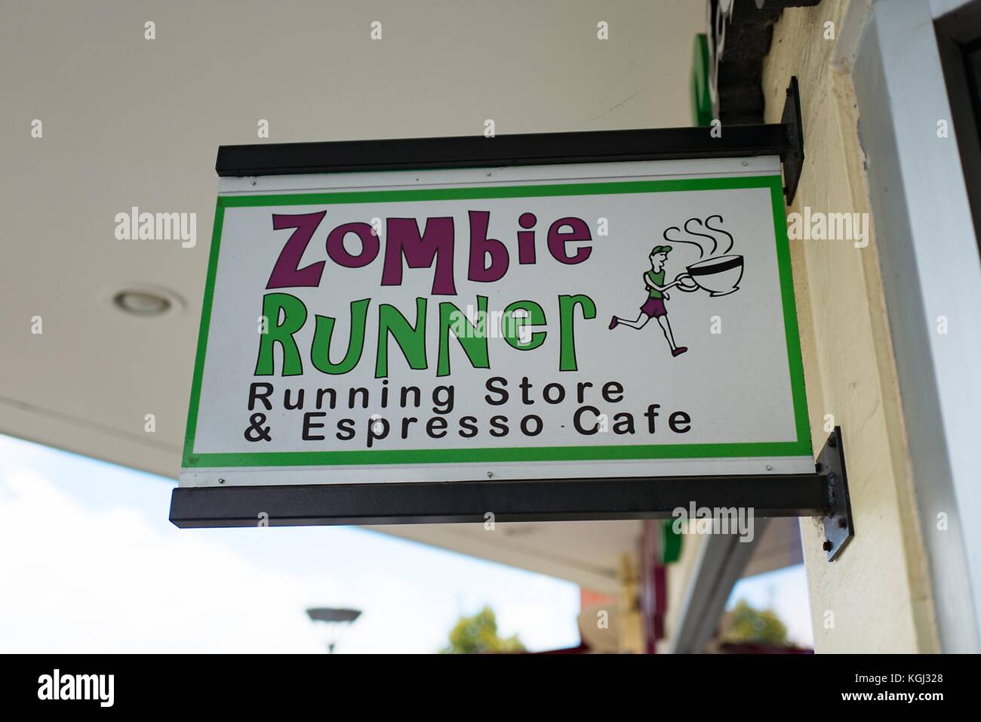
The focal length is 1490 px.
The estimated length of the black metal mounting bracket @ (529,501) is 3.1ft.
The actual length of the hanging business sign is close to 2.9ft.
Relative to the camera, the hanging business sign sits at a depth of 7.3ft.
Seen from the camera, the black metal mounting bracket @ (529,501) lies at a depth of 6.7ft.
